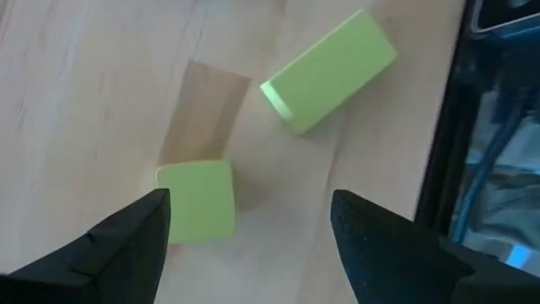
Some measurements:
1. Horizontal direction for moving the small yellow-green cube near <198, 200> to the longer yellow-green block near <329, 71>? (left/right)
right
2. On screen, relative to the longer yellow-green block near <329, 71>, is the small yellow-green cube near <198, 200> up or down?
down
